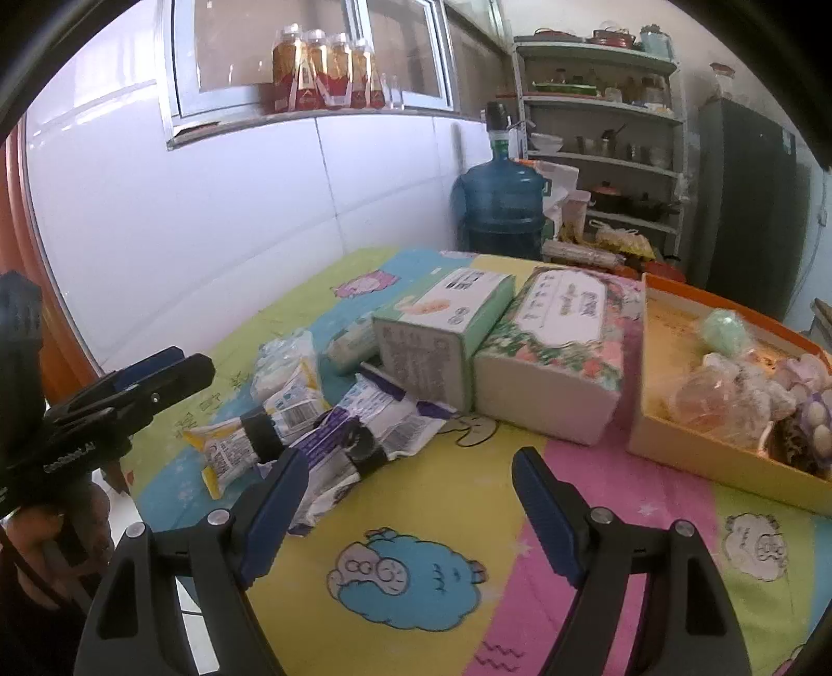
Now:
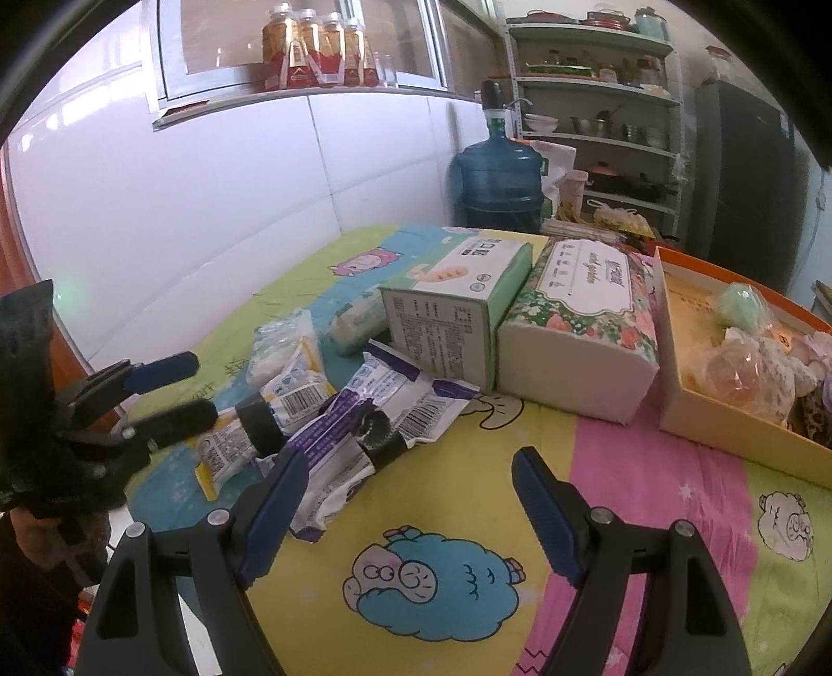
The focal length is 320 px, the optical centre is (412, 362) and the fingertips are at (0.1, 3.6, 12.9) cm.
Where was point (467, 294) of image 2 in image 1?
[446, 327]
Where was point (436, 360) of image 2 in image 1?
[420, 383]
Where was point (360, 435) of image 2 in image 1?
[348, 447]
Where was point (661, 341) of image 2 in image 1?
[634, 368]
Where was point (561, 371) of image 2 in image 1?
[530, 396]
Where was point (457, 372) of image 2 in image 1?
[438, 394]
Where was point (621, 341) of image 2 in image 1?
[584, 371]
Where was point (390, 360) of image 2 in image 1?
[379, 382]
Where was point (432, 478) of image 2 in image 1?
[410, 487]
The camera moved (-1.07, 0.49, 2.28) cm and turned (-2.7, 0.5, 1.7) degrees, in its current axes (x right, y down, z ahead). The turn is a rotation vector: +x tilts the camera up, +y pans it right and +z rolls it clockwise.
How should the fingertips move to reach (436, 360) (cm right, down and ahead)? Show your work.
Match in image 1: (420, 383)
Lens distortion: small
With the camera's turn undone = (420, 383) rotated by (2.7, -0.5, -1.7) degrees = (418, 368)
Disparity in x = 418 − 436 = -18 px
Pixels from centre = 418 − 412 = 6 px
Depth = (focal length × move right − pixels from centre × move ahead) / disparity = (320 × (-1.07) − 6 × 2.28) / (-18) = (-342.4 − 13.68) / (-18) = -356.08 / (-18) = 19.8 cm
Right of the camera = (x − centre x) × depth / focal length = (436 − 412) × 19.8 / 320 = 1.5 cm
Down from the camera = (y − centre y) × depth / focal length = (360 − 362) × 19.8 / 320 = -0.1 cm
Offset = (right, down, depth) − fingertips = (1.5, -0.1, 19.8) − (0.1, 3.6, 12.9) = (1.4, -3.7, 6.9) cm
Between the fingers? no
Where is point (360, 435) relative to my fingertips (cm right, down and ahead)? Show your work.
Match in image 1: (348, 447)
Lens distortion: too large to triangulate
Estimated depth ≈ 14.2 cm
Right of the camera = (x − centre x) × depth / focal length = (360 − 412) × 14.2 / 320 = -2.3 cm
Down from the camera = (y − centre y) × depth / focal length = (435 − 362) × 14.2 / 320 = 3.2 cm
Offset = (right, down, depth) − fingertips = (-2.3, 3.2, 14.2) − (0.1, 3.6, 12.9) = (-2.4, -0.4, 1.3) cm
Between the fingers? maybe
